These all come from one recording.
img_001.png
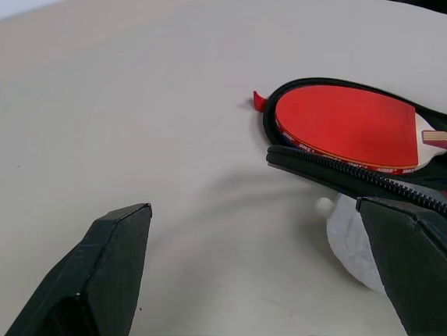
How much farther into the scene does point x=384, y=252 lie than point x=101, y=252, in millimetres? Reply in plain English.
About 21 mm.
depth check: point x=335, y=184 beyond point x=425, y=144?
No
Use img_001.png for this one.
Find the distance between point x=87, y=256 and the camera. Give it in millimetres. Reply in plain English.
Looks like 64 mm.
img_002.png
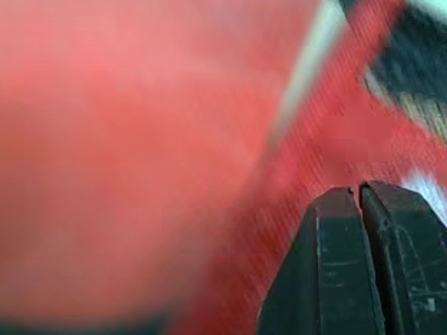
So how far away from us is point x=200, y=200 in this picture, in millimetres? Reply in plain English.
It's about 114 mm away.
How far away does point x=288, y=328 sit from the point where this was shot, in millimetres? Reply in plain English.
65 mm from the camera.
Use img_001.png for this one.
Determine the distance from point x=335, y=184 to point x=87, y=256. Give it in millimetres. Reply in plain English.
roughly 119 mm
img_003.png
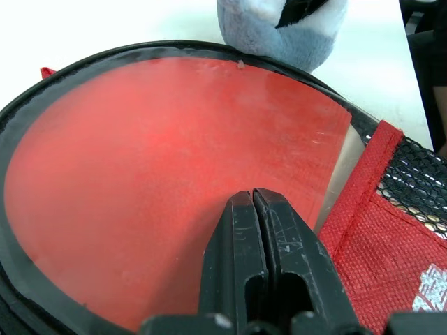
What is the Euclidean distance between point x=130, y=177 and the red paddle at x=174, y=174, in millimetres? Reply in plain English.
Straight line: 18 mm.
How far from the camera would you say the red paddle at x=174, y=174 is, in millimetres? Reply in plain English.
Estimated at 114 mm.
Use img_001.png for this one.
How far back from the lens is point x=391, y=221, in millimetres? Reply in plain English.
About 84 mm from the camera.
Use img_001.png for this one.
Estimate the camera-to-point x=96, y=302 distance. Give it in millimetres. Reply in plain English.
Estimated at 60 mm.
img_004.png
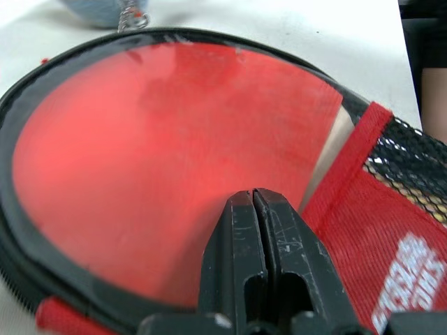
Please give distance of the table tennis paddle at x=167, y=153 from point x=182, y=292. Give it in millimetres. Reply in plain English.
roughly 58 mm
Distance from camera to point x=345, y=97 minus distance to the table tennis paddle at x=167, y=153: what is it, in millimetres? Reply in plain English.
My estimate is 25 mm.
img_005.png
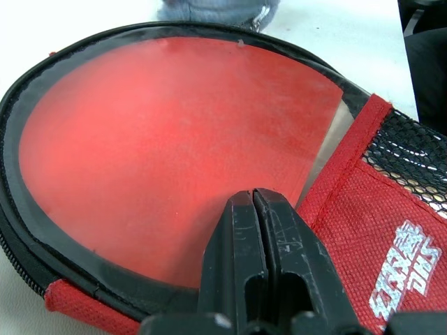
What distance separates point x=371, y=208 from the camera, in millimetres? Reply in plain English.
105 mm from the camera.
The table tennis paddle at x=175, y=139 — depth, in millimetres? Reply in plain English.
It's roughly 123 mm from the lens.
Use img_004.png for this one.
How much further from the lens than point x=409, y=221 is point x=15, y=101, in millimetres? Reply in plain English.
Point x=15, y=101 is 24 mm farther back.
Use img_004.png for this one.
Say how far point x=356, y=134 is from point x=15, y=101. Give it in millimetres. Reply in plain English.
160 mm
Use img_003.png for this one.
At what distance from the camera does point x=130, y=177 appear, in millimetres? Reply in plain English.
The depth is 112 mm.
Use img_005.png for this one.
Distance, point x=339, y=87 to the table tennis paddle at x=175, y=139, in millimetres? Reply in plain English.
Close to 94 mm.
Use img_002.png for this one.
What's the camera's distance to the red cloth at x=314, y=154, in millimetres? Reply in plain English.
It's roughly 117 mm from the lens.
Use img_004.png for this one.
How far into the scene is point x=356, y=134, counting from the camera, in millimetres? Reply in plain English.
Around 124 mm.
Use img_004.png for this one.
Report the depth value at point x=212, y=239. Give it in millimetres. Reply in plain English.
I'd say 74 mm.
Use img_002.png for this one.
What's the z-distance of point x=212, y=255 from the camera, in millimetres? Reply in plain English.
Maybe 109 mm.
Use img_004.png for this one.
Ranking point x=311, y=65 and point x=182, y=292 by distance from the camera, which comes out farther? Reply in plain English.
It's point x=311, y=65.
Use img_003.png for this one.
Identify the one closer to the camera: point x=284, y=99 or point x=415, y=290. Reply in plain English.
The nearer one is point x=415, y=290.
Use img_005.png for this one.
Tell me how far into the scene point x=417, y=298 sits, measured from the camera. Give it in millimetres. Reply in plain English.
That's 88 mm.
